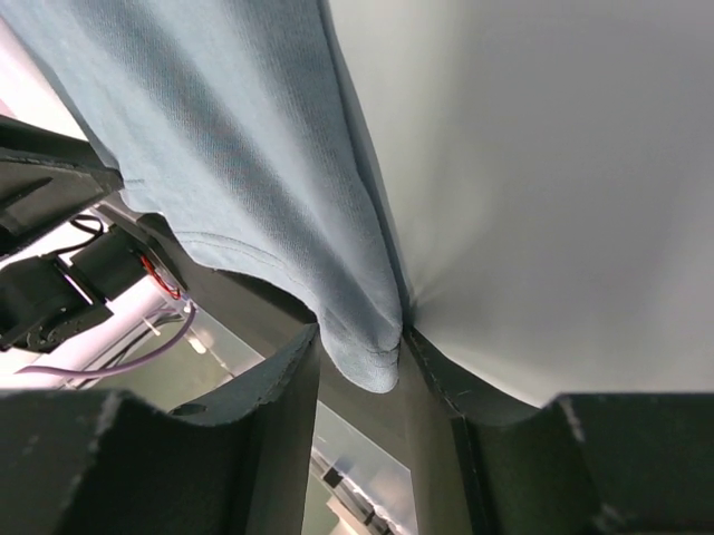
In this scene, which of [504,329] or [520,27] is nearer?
[520,27]

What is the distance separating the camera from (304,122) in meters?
0.10

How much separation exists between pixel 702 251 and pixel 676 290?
0.01 m

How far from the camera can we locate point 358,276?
0.433ft

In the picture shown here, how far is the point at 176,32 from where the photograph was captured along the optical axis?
115mm

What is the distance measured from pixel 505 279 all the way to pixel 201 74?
0.10 m

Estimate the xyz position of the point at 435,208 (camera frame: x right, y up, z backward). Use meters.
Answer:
(0.020, 0.016, -0.105)

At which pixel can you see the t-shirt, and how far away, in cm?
[222,145], 13.1 cm

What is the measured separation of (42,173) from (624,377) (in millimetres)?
293

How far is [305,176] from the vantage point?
0.11 m

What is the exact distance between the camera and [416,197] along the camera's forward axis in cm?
10.6

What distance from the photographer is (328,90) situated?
3.60 inches

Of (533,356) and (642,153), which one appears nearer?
(642,153)

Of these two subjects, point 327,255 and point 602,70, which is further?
point 327,255

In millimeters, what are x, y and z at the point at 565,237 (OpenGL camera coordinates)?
(43, 8, -86)

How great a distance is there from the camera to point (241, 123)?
120 mm

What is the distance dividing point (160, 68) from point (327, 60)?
69 millimetres

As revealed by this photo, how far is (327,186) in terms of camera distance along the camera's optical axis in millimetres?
109
